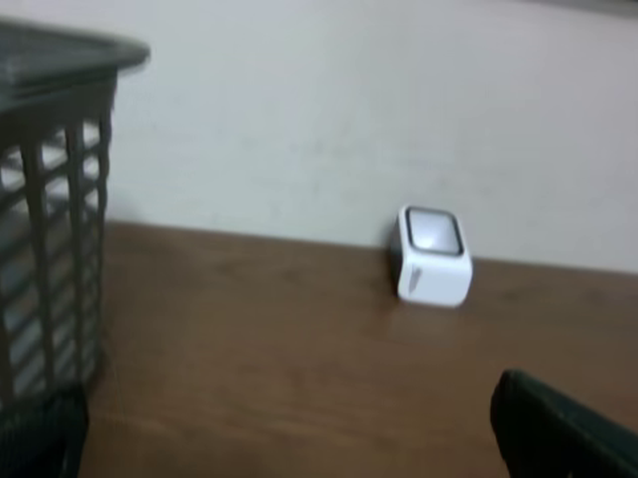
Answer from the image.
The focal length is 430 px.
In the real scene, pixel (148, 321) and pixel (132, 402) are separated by 107 mm, point to point.
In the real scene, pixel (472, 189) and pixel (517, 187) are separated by 69 mm, point to point.
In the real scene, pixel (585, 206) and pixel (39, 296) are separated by 738 mm, point to point.
